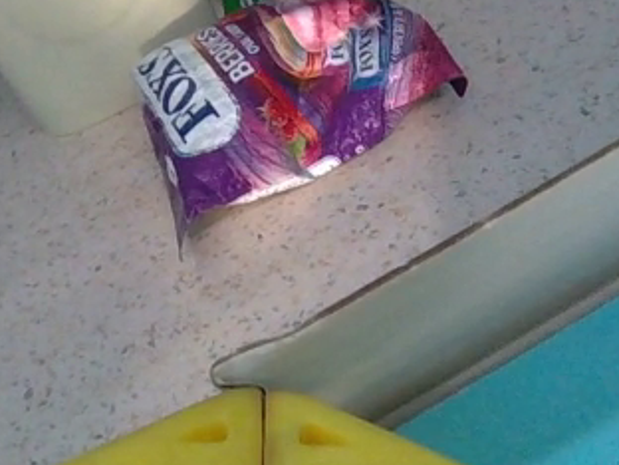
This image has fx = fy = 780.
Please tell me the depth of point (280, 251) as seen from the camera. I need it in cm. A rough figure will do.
32 cm
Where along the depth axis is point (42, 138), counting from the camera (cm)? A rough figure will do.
43 cm
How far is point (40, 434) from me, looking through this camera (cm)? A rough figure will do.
30 cm
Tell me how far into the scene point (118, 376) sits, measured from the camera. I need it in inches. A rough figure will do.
12 in
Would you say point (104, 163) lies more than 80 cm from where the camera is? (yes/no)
no
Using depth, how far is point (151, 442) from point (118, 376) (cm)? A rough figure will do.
23 cm
